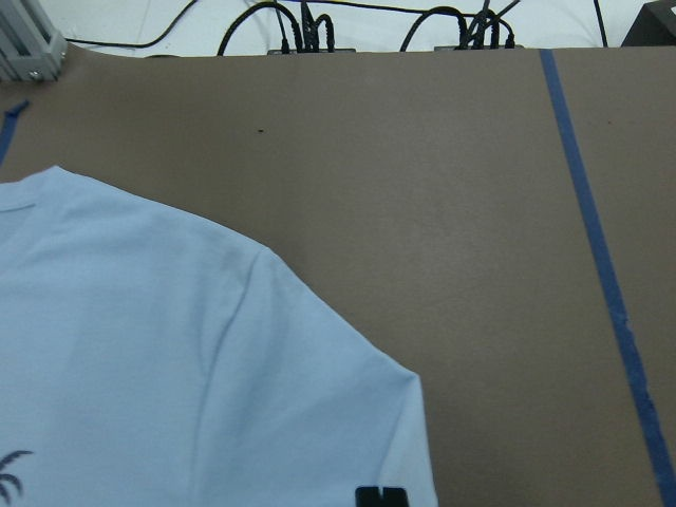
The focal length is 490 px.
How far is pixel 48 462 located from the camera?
0.807 ft

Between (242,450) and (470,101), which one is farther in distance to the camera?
(470,101)

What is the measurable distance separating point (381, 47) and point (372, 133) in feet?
0.757

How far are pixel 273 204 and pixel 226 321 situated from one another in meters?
0.084

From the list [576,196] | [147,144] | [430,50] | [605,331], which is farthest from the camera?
[430,50]

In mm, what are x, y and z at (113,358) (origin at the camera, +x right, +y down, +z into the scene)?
(-126, 59, 272)

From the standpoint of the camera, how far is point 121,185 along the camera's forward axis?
329 millimetres

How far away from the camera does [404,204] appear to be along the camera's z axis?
0.317 meters

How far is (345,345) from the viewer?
272 millimetres

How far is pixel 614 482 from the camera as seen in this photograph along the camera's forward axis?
237 millimetres

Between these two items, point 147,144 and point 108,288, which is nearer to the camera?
point 108,288

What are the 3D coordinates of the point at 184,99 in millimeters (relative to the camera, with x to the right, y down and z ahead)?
(-116, -114, 366)

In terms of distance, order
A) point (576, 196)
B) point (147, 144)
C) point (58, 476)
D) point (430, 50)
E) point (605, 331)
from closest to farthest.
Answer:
point (58, 476) < point (605, 331) < point (576, 196) < point (147, 144) < point (430, 50)

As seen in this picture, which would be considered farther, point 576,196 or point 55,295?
point 576,196

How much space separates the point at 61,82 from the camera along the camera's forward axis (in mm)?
375

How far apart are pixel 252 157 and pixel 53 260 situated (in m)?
0.142

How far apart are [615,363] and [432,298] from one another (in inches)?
4.05

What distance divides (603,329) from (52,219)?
13.54 inches

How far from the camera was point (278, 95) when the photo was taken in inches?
14.39

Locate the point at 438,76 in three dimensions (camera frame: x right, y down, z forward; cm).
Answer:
(7.6, -13.3, 37.1)

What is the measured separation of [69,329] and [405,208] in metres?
0.213

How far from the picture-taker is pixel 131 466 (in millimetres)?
244

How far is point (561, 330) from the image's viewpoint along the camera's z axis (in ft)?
0.899
